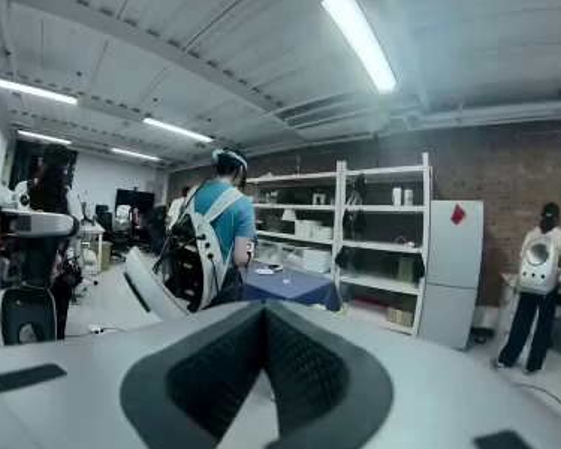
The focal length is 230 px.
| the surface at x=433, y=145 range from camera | 255 cm. |
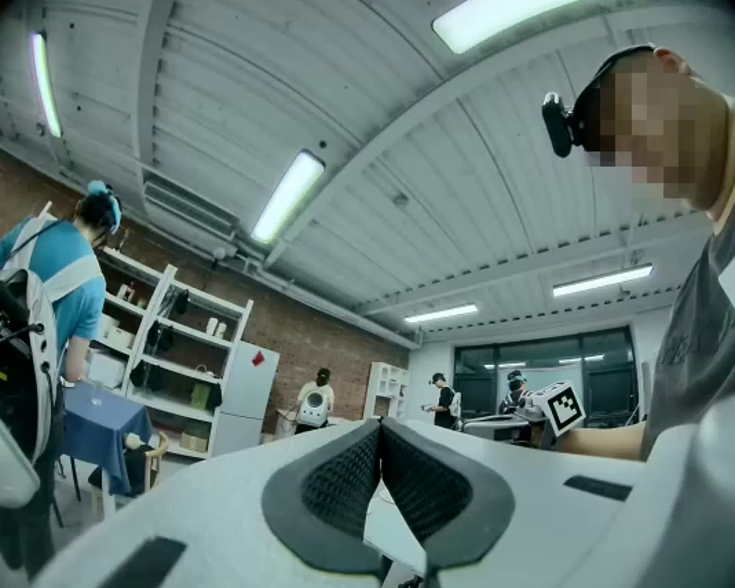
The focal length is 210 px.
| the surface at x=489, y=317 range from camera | 359 cm. |
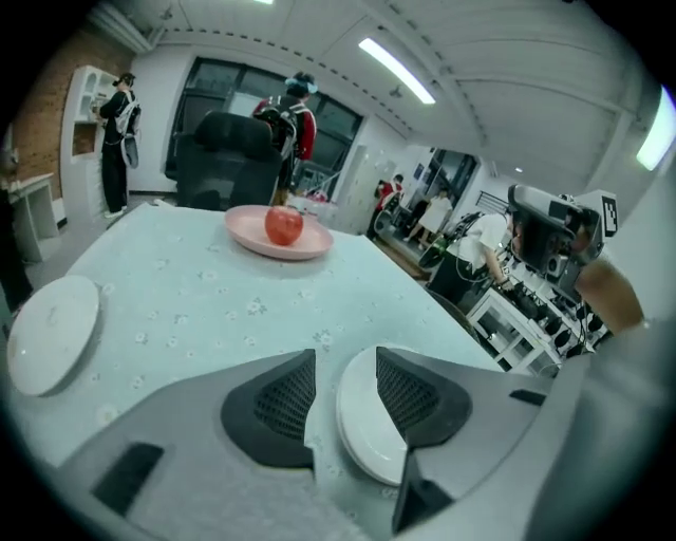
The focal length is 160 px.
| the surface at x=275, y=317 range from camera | 18 cm. |
